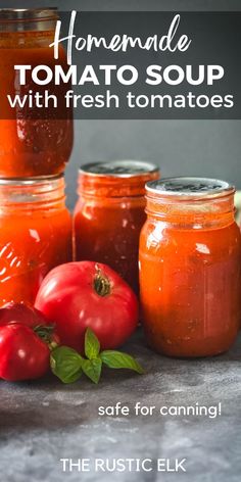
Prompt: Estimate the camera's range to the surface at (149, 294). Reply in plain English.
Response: Somewhere near 1087 mm.

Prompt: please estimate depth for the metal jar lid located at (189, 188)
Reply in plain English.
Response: About 1081 mm from the camera.

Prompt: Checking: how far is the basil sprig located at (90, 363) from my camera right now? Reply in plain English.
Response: 1046 mm, roughly.

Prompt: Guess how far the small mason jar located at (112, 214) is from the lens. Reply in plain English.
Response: Around 1155 mm.

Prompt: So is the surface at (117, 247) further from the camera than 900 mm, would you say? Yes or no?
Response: yes

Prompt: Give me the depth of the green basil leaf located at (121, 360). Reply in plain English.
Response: The depth is 1042 mm.

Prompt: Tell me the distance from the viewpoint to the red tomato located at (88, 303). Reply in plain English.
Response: Roughly 1066 mm from the viewpoint.

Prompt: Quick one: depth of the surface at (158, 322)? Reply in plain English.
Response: Close to 1084 mm.

